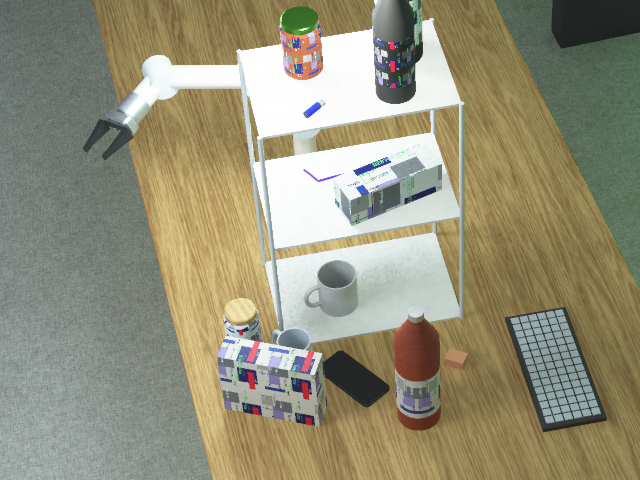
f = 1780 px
- is the camera less than 7 meters away from the box at pixel <388, 183>
Return JSON.
- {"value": true}
- From this vantage point, how far off is the block at pixel <456, 359> in m? Return JSON.
- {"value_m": 3.64}
- Range to the keyboard at pixel <555, 369> in m? Return JSON.
- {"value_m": 3.62}
- Which sits closer to the camera, pixel <330, 156> or pixel <352, 8>, in this frame? Return JSON.
- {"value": "pixel <330, 156>"}
